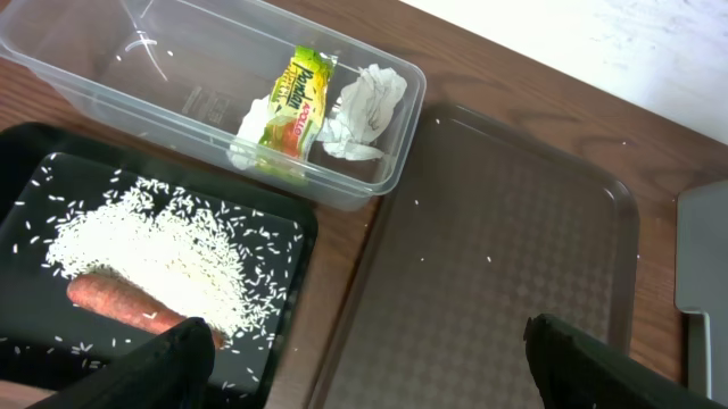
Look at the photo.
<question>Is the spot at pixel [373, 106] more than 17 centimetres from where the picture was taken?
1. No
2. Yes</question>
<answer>2.</answer>
